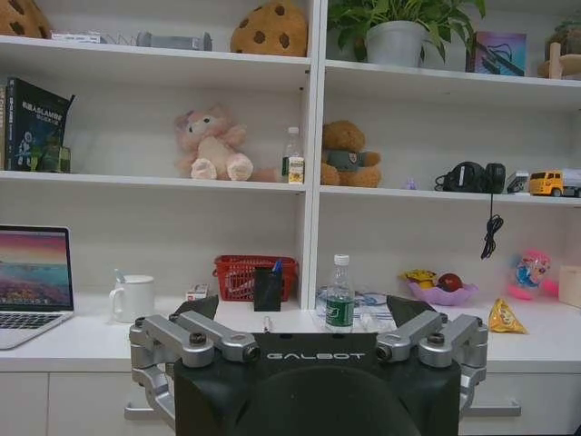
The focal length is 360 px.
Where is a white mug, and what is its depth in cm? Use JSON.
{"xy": [136, 297], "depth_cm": 80.4}
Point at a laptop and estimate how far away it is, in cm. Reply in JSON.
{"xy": [32, 282], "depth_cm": 80.9}
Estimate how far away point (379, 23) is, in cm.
102.1
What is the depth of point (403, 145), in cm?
123.9
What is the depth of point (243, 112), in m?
1.184
